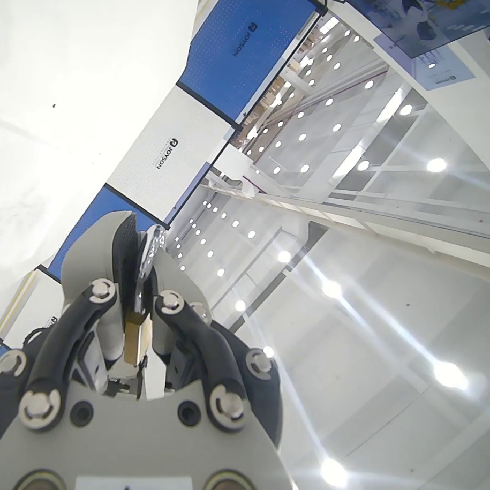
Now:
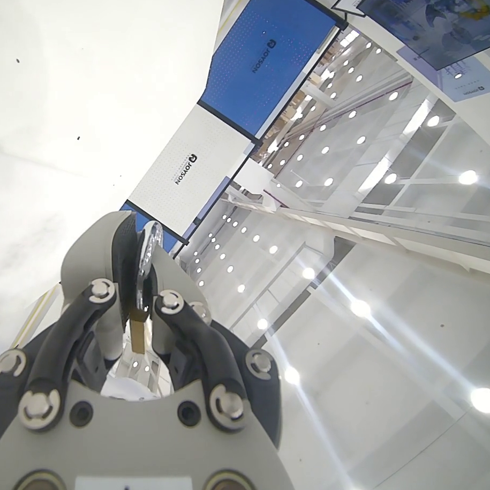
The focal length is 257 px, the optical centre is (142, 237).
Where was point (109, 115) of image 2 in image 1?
[86, 84]
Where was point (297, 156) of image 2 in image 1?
[275, 143]
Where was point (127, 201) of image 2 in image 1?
[105, 185]
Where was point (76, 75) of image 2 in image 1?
[51, 34]
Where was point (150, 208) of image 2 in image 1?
[131, 193]
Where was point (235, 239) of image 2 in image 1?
[215, 224]
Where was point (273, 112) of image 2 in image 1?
[253, 97]
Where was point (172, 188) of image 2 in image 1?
[153, 173]
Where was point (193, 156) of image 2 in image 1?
[174, 141]
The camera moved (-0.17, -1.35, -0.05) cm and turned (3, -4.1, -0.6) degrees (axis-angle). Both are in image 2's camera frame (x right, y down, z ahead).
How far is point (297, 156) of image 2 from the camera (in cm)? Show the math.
In image 1: (275, 143)
Lens distortion: small
Corrected for the turn = (275, 143) rotated by (-3, 4.1, 0.6) degrees = (298, 156)
Disparity in x = 298 - 297 = 1 px, too small to triangulate
Estimated depth: about 794.9 cm
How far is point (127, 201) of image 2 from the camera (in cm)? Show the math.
In image 1: (105, 185)
Lens distortion: small
Corrected for the turn = (105, 185) rotated by (-3, 4.1, 0.6) degrees = (124, 199)
Disparity in x = 124 - 127 = -3 px, too small to triangulate
Estimated depth: about 352.4 cm
